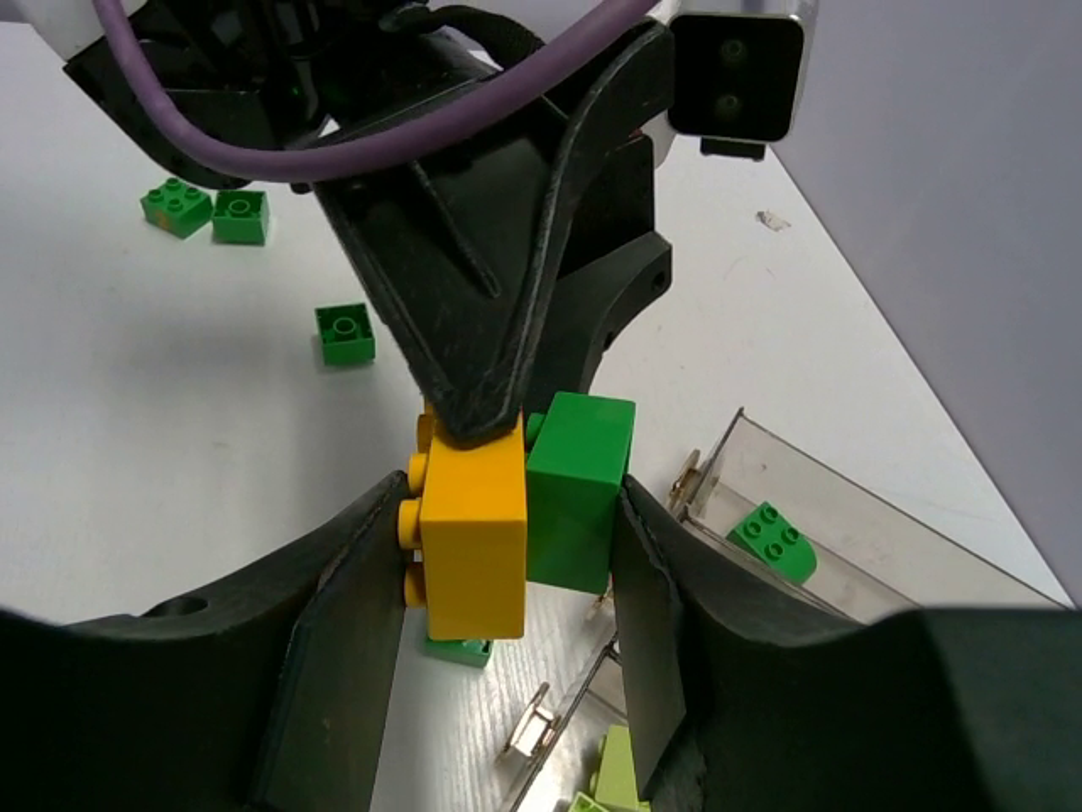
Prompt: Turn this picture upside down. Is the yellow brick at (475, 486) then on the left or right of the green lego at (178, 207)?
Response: left

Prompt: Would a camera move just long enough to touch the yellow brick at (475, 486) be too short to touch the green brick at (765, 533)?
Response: yes

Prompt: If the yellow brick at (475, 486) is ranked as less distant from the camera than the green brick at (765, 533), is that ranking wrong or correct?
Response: correct

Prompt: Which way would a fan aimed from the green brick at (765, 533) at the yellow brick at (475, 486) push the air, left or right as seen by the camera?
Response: left

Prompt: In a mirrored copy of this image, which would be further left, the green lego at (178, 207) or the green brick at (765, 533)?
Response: the green brick

